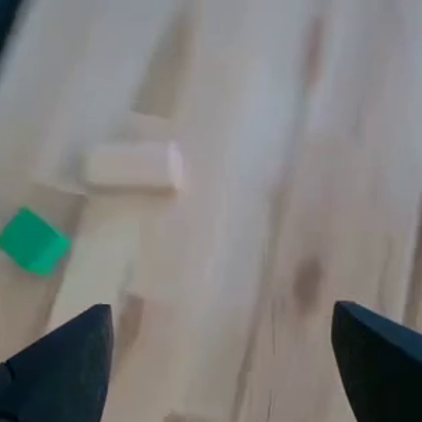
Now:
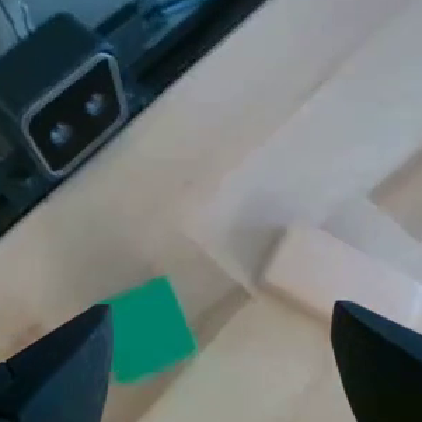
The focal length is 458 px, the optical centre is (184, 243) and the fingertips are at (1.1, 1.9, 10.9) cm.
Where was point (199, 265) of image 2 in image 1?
[49, 193]
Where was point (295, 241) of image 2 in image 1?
[94, 155]
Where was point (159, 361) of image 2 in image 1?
[47, 254]
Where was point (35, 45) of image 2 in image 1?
out of view
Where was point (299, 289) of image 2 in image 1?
[108, 179]
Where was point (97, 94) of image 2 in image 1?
out of view
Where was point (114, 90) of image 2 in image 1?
out of view
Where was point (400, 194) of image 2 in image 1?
[148, 97]
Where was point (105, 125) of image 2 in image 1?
out of view
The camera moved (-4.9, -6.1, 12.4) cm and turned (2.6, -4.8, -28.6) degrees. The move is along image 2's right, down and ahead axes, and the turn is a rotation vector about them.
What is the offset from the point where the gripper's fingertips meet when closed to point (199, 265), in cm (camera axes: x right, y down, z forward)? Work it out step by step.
In image 1: (49, 193)
Lens distortion: small
Corrected for the turn = (49, 193) rotated by (-2.6, 4.8, 28.6) degrees = (123, 166)
Parallax in y = 166 - 265 = -99 px
Pixels from centre = 166 - 243 = -77 px
Depth = (focal length * move down - pixels from centre * move ahead) / parallax = (458 * (-6.1) - (-77) * 12.4) / (-99) = (-2793.8 - (-954.8)) / (-99) = -1839 / (-99) = 18.6 cm
Right of the camera = (x - centre x) * depth / focal length = (199 - 184) * 18.6 / 458 = 0.6 cm
Down from the camera = (y - centre y) * depth / focal length = (265 - 243) * 18.6 / 458 = 0.9 cm
Offset = (right, down, depth) - fingertips = (0.6, 0.9, 18.6) - (1.1, 1.9, 10.9) = (-0.5, -1.0, 7.7) cm
Is that point where the fingertips would close? no
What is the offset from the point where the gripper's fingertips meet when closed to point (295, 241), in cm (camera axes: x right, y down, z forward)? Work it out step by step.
In image 1: (94, 155)
Lens distortion: small
Corrected for the turn = (94, 155) rotated by (-2.6, 4.8, 28.6) degrees = (179, 154)
Parallax in x = 179 - 295 = -116 px
Pixels from centre = 179 - 184 = -5 px
Depth = (focal length * move right - pixels from centre * move ahead) / parallax = (458 * (-4.9) - (-5) * 12.4) / (-116) = (-2244.2 - (-62)) / (-116) = -2182.2 / (-116) = 18.8 cm
Right of the camera = (x - centre x) * depth / focal length = (295 - 184) * 18.8 / 458 = 4.6 cm
Down from the camera = (y - centre y) * depth / focal length = (241 - 243) * 18.8 / 458 = -0.1 cm
Offset = (right, down, depth) - fingertips = (4.6, -0.1, 18.8) - (1.1, 1.9, 10.9) = (3.5, -2.0, 7.9) cm
Is that point where the fingertips would close? no
